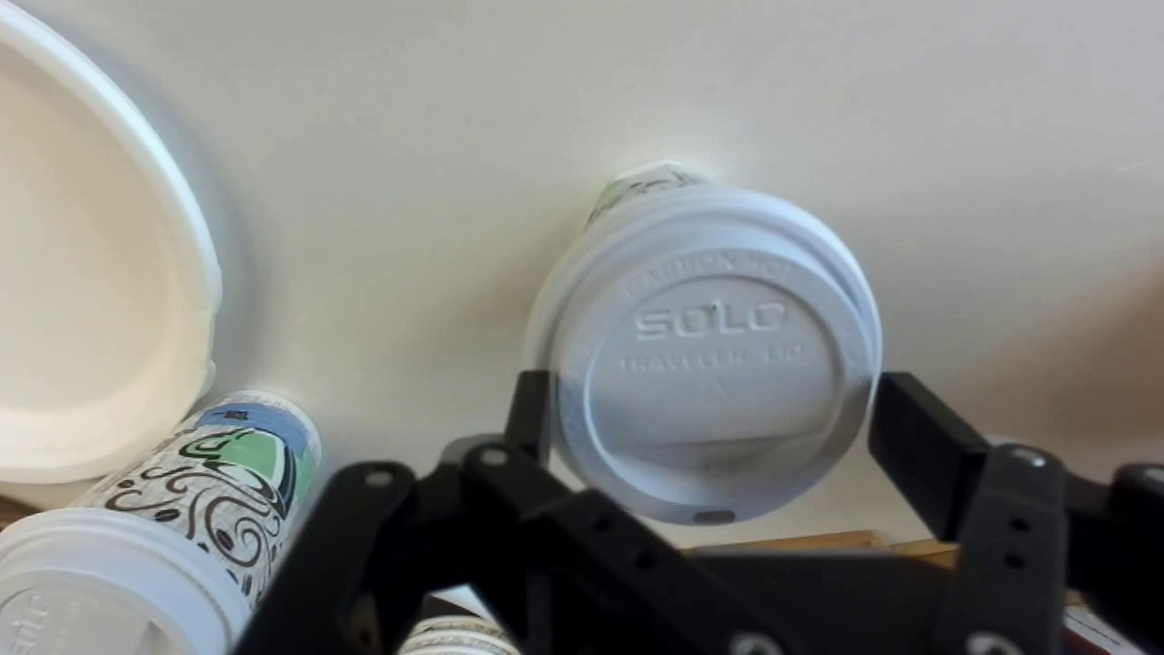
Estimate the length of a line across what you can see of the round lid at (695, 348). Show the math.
Actual size ≈ 8.7 cm
Opposite edges: (559, 260), (849, 447)
Apparent size = √((849 − 559)² + (447 − 260)²) = 345 px
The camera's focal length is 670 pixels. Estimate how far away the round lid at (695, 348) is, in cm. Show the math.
Distance from the camera = focal length × actual size / apparent size = 670 × 8.7 / 345 = 16.9 cm
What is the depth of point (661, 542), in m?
0.09
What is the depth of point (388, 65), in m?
0.26
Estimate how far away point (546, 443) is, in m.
0.14
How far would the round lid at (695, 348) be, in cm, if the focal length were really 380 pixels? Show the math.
Distance from the camera = focal length × actual size / apparent size = 380 × 8.7 / 345 = 9.6 cm
